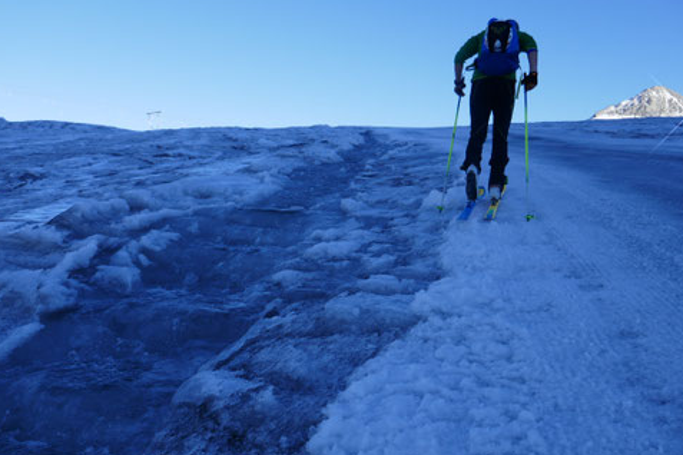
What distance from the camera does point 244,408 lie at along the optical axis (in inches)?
62.5

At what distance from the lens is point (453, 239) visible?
292 cm

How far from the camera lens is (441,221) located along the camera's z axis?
352 cm

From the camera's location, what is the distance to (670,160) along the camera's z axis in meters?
6.18

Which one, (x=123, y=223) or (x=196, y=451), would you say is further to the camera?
(x=123, y=223)

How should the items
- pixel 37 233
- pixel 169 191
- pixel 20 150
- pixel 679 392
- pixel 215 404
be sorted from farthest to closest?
pixel 20 150
pixel 169 191
pixel 37 233
pixel 215 404
pixel 679 392

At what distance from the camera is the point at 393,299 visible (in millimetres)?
2165

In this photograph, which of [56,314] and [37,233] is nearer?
[56,314]

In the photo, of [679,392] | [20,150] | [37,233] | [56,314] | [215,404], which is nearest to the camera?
[679,392]

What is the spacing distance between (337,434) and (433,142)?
8.30 meters

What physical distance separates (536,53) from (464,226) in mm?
1705

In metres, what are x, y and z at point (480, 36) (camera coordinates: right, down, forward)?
(1.23, -1.68, 3.88)

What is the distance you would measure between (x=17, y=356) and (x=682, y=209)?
15.0ft

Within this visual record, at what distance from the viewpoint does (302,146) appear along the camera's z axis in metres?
8.51

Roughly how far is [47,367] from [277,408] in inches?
49.0

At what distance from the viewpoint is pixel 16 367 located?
6.83 feet

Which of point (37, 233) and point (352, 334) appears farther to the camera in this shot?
point (37, 233)

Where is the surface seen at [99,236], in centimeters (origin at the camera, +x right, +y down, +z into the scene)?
(-182, 7, 343)

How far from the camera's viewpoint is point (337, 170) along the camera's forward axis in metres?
6.76

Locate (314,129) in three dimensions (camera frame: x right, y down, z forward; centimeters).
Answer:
(-78, -290, 1327)

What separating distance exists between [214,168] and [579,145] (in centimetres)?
736

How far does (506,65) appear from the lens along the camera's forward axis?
3.70 m

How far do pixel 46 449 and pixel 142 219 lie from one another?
248cm
